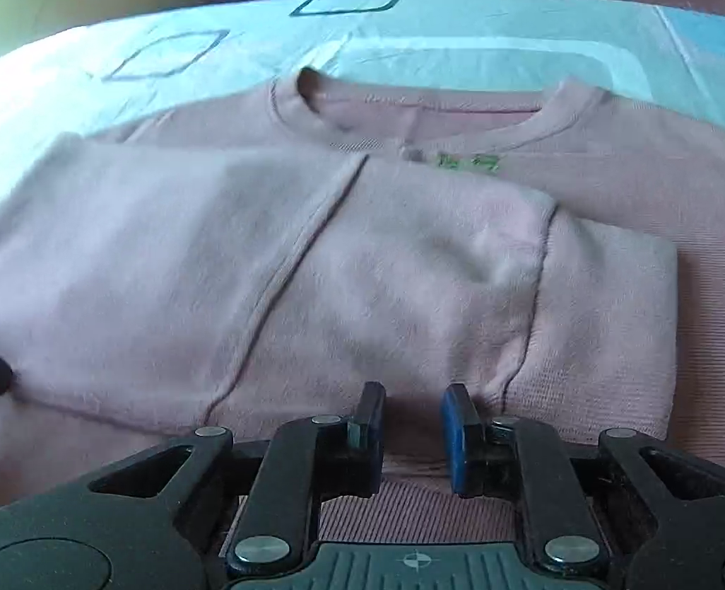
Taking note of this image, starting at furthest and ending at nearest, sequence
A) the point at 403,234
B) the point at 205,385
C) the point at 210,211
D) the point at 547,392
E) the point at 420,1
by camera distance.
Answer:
the point at 420,1, the point at 210,211, the point at 403,234, the point at 205,385, the point at 547,392

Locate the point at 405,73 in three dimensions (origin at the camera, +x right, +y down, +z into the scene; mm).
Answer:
(27, -148, 330)

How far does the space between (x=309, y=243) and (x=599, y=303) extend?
0.113 metres

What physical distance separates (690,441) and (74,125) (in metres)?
0.454

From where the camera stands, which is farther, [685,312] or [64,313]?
[64,313]

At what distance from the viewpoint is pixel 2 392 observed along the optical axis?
186 mm

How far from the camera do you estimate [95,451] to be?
0.556 feet

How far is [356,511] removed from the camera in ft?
0.473

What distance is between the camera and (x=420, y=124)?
28.0 cm

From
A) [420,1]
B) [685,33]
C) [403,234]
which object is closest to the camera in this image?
[403,234]

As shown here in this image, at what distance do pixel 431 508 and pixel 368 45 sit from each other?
341 mm

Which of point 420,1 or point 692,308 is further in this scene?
point 420,1

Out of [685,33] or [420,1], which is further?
[420,1]

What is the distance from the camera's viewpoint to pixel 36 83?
0.479m

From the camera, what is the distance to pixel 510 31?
1.174ft

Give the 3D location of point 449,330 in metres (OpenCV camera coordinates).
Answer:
(0.029, 0.012, 0.177)

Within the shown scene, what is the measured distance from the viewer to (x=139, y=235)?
0.243 m

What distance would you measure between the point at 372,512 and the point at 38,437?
135 millimetres

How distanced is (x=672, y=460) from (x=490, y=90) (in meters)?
0.275

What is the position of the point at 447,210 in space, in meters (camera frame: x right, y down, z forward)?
(0.035, -0.035, 0.213)

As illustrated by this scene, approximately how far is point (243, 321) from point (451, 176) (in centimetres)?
10.7

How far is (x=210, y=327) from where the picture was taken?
192 mm

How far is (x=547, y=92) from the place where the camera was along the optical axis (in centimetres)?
28.2
